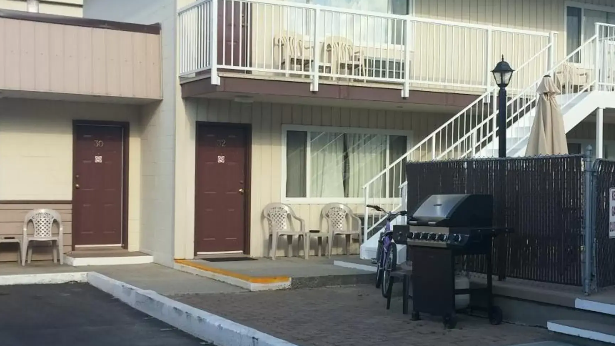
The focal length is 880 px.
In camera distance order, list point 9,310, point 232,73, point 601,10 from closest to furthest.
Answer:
point 9,310 < point 232,73 < point 601,10

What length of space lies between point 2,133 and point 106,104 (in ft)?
5.87

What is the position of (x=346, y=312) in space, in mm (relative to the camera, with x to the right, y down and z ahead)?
(445, 1577, 9899)

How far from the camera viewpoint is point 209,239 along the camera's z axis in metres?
14.6

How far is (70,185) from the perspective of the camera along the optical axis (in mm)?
15264

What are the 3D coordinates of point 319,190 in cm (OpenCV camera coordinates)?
(23, 32, 1555)

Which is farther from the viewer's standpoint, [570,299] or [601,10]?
[601,10]

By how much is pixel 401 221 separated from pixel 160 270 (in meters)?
3.89

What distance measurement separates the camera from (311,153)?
15.5m

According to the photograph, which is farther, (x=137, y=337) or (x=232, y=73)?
(x=232, y=73)

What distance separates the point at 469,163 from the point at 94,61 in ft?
22.8

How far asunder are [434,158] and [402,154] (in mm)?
1765

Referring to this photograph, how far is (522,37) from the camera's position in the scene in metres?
16.0

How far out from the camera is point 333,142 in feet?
51.4

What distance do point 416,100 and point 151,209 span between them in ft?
15.9

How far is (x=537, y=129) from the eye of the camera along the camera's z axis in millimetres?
11845

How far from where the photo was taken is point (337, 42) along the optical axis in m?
13.9

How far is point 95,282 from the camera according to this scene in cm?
1313

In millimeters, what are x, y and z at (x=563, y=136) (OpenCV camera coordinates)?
(3522, -505, 11876)

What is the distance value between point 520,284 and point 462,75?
651cm

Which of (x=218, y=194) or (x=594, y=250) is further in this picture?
(x=218, y=194)

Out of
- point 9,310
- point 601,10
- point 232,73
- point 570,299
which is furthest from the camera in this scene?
point 601,10

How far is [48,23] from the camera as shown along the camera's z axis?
14030 mm
